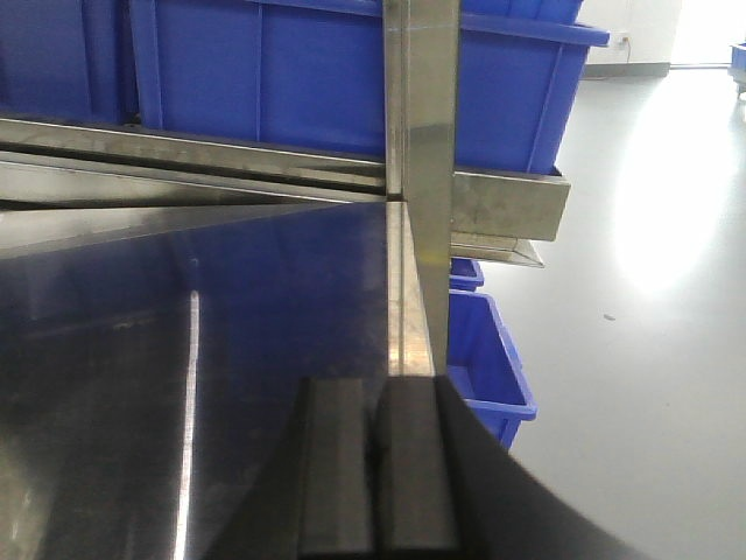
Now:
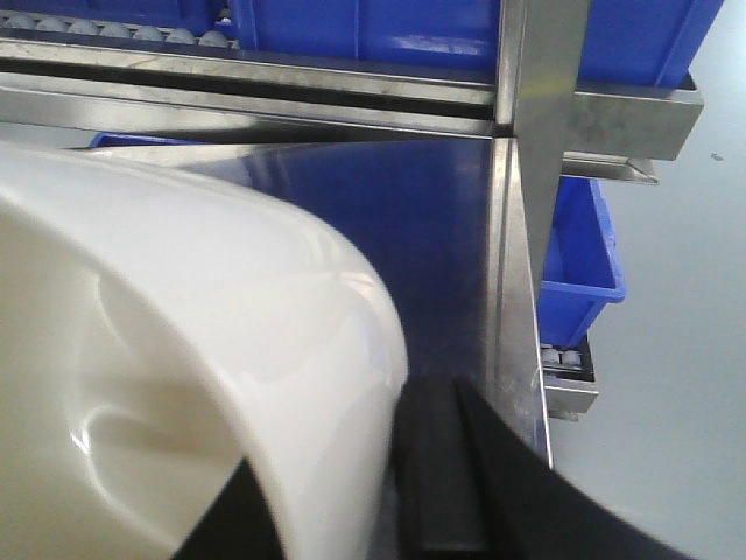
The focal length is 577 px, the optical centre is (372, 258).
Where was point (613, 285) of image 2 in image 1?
[524, 401]
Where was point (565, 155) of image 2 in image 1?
[455, 238]
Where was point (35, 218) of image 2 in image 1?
out of view
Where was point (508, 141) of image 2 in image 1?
[400, 204]
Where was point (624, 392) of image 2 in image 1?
hidden
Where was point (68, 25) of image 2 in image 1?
out of view
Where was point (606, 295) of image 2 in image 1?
[519, 412]
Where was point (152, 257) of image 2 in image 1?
out of view
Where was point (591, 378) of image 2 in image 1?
hidden
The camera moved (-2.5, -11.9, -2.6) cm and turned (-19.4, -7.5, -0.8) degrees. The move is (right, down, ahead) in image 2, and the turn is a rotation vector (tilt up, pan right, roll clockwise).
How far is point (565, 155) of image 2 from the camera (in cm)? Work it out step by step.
In image 1: (455, 238)
Lens distortion: small
With the camera's turn undone = (455, 238) rotated by (19.4, 7.5, 0.8) degrees = (546, 30)
Parallax in y = 30 - 155 = -125 px
Pixels from centre = 30 - 258 = -228 px
Depth = (focal length * move down - pixels from centre * move ahead) / parallax = (577 * (-11.9) - (-228) * (-2.6)) / (-125) = (-6866.3 - 592.8) / (-125) = -7459.1 / (-125) = 59.7 cm
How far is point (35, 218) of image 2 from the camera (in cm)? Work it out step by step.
In image 1: out of view, so can't triangulate
Depth ≈ 7.9 cm
